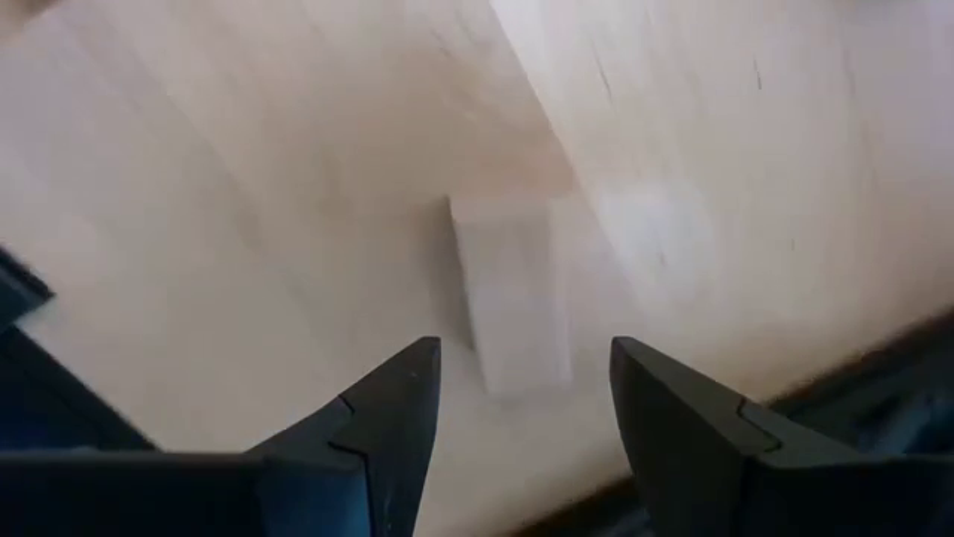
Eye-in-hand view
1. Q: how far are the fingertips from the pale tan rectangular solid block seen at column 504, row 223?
65 mm
